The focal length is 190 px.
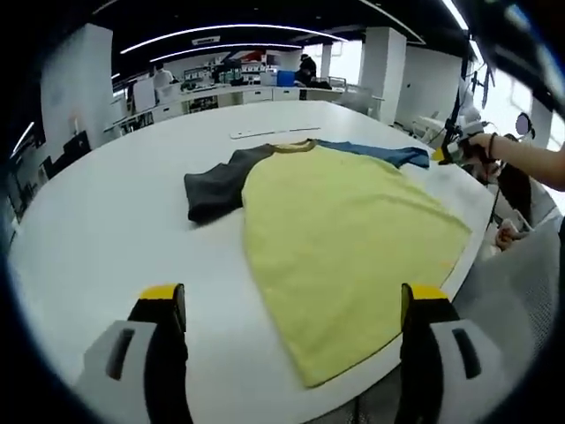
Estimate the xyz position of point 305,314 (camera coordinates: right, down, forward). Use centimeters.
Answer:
(1.4, 9.6, 15.1)

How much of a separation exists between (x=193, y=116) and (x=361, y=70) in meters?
4.48

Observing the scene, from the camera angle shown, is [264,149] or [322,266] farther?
[264,149]

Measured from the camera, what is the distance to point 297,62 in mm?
4793

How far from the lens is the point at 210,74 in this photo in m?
4.45

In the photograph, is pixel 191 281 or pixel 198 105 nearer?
pixel 191 281

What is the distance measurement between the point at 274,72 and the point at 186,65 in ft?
14.45

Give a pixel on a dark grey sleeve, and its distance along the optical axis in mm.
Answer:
[214, 183], 271 mm

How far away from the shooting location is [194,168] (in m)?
0.35

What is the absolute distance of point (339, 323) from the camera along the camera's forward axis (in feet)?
0.47

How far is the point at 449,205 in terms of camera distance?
0.966ft

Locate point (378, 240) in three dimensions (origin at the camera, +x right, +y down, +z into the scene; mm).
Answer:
(112, 41, 220)

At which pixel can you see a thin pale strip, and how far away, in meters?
(269, 132), 0.518 meters

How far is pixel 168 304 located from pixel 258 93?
7.974 ft

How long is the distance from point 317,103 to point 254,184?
0.96m

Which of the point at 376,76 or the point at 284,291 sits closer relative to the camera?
the point at 284,291

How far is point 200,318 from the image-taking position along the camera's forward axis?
14.0 centimetres

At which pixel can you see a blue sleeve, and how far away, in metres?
(381, 153), 0.445 metres

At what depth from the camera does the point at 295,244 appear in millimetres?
212

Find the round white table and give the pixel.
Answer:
[97,230]

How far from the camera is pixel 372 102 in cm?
240.0
